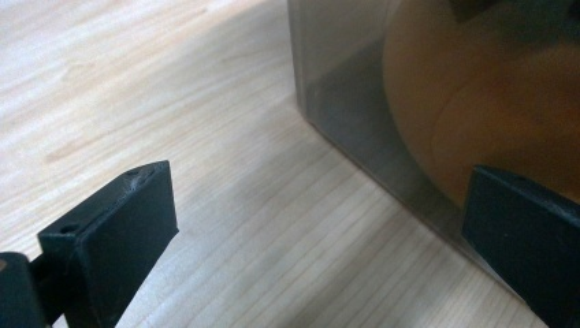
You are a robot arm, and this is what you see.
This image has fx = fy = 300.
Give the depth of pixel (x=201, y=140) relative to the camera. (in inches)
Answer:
It's 6.7 inches away.
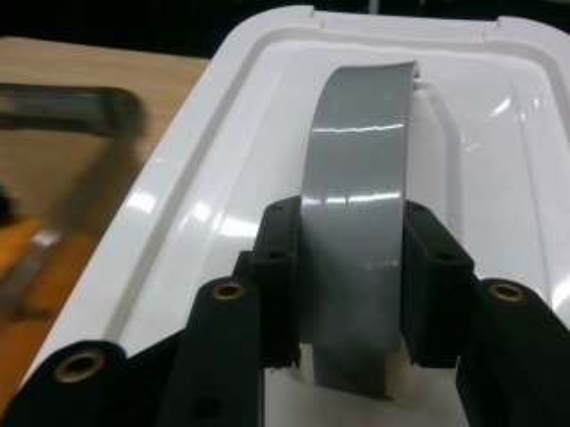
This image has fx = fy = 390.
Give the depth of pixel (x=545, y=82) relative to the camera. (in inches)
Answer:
It's 7.9 inches away.
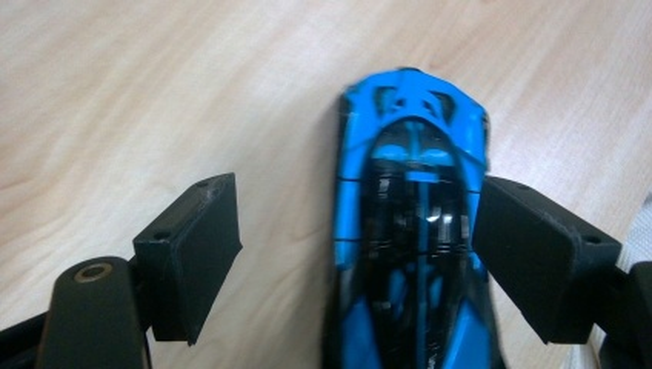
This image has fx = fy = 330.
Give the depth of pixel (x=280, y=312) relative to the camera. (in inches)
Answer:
It's 5.8 inches away.
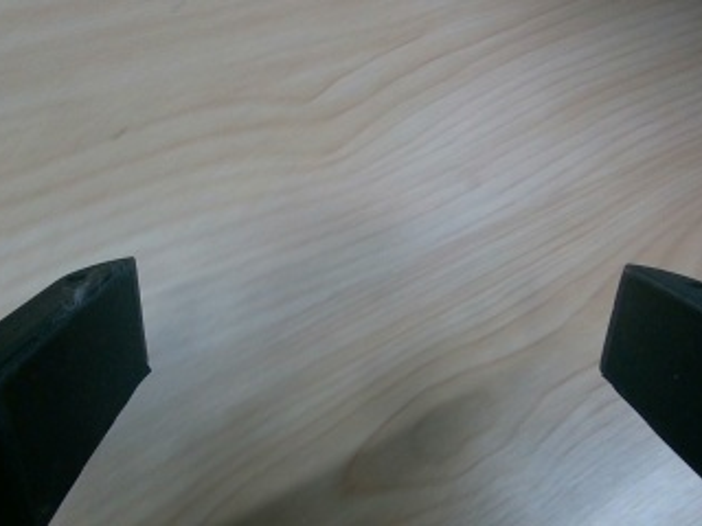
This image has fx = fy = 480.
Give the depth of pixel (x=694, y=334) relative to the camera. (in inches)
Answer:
It's 2.9 inches away.
